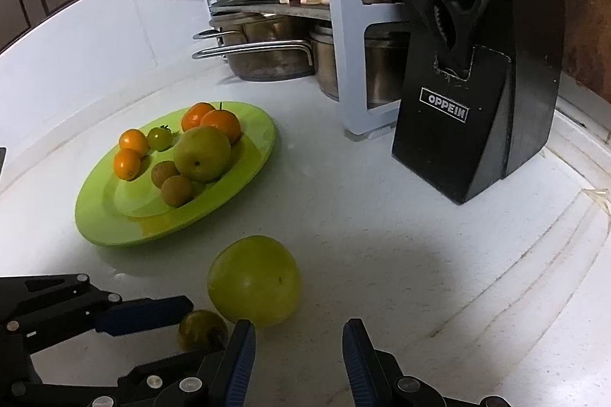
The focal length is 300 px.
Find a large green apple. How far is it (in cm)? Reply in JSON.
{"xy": [202, 150], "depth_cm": 22.4}
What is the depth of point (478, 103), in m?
0.15
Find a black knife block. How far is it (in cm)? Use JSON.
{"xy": [465, 130], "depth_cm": 16.9}
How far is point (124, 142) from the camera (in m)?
0.28
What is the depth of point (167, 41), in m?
0.43
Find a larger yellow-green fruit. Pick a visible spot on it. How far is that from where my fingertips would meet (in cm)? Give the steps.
Where the fingertips would meet: at (301, 328), depth ~ 12.9 cm
Larger yellow-green fruit: at (254, 283), depth ~ 14.1 cm
Forward = object depth - fingertip depth = 14.1 - 12.9 = 1.2 cm
Right of the fingertips ~ -2.2 cm
Down from the fingertips ~ -1.8 cm
Straight-line distance = sqrt(forward**2 + right**2 + down**2) = sqrt(1.2**2 + (-2.2)**2 + (-1.8)**2) = 3.1 cm
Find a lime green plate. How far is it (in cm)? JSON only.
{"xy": [118, 212], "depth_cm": 24.9}
